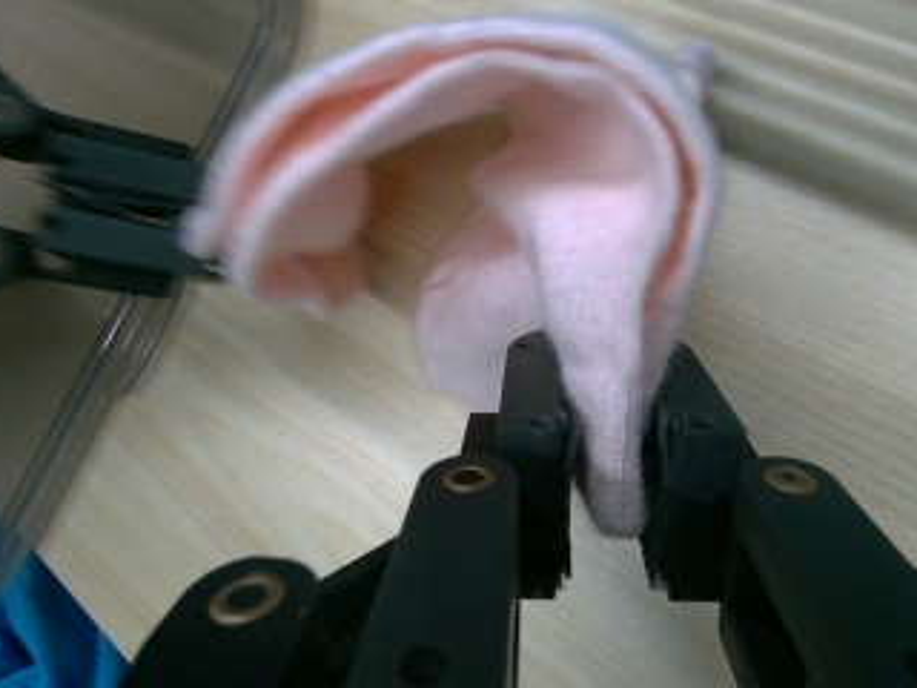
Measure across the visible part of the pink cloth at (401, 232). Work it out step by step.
Actual size ≈ 7.7 cm
Endpoints: (204, 188), (687, 297)
Size in pixels = √((687 − 204)² + (297 − 188)²) = 495 px
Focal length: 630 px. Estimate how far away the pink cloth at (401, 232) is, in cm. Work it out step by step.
Distance = focal length × actual size ÷ size in pixels = 630 × 7.7 ÷ 495 = 9.8 cm
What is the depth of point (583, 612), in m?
0.13
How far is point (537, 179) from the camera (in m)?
0.10
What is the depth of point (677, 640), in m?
0.12
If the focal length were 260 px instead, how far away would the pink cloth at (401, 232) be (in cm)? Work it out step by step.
Distance = focal length × actual size ÷ size in pixels = 260 × 7.7 ÷ 495 = 4.0 cm
